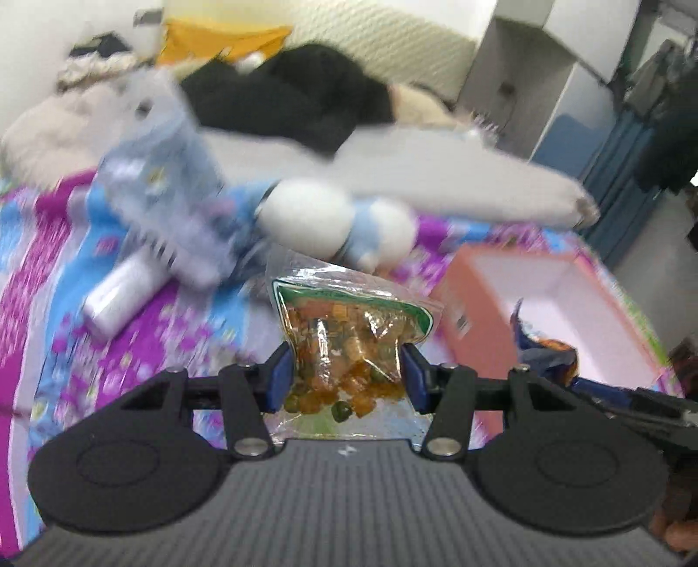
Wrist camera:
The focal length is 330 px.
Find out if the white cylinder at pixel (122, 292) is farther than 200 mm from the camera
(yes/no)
yes
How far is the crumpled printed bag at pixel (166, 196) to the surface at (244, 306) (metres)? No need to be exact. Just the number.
0.17
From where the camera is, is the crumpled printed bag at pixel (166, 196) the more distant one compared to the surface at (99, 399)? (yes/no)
yes
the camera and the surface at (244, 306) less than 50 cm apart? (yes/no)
yes
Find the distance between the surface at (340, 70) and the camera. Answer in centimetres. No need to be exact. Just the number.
74
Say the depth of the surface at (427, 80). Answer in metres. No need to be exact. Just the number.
1.67
